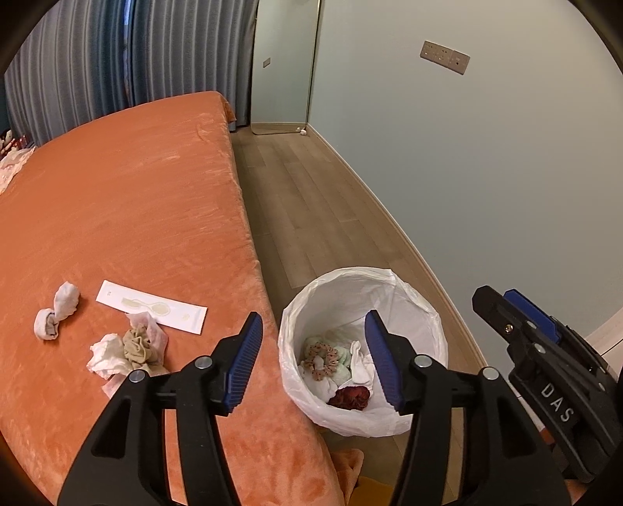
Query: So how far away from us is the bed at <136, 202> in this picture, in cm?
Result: I'd say 43.7 centimetres.
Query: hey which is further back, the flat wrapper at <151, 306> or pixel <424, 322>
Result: Farther: pixel <424, 322>
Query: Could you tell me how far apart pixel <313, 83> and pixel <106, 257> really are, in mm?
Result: I'd say 1937 millimetres.
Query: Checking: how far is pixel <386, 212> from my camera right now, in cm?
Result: 123.9 centimetres, roughly.
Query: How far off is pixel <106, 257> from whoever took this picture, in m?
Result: Somewhere near 0.339 metres.
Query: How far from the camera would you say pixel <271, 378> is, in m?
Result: About 0.284 metres.
